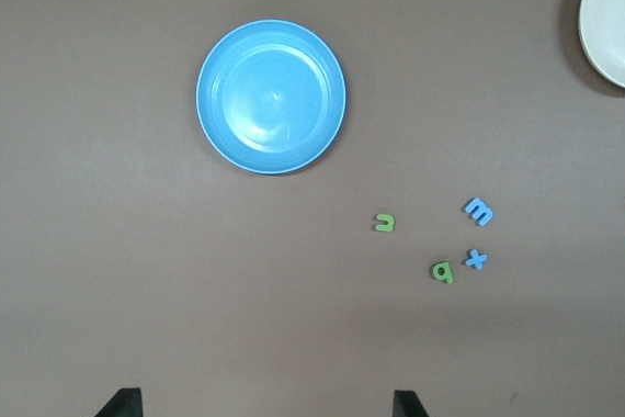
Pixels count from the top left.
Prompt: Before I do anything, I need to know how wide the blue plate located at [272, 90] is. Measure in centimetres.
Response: 19.9 centimetres

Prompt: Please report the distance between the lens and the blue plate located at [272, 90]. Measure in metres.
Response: 0.581 metres

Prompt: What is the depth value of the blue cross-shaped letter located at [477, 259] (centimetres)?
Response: 60.1 centimetres

